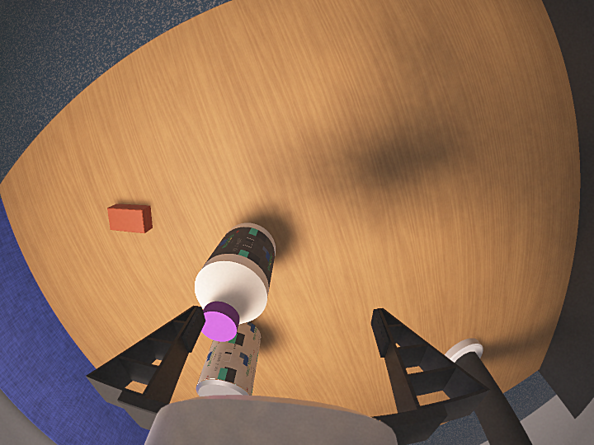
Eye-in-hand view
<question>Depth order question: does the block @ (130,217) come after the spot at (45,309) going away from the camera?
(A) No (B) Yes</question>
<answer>(A) No</answer>
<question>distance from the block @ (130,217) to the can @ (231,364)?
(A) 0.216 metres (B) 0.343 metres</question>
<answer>(A) 0.216 metres</answer>
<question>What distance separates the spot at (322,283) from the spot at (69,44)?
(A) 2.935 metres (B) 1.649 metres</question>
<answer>(B) 1.649 metres</answer>
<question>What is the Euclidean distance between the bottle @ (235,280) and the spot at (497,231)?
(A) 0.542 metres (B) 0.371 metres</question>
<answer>(B) 0.371 metres</answer>
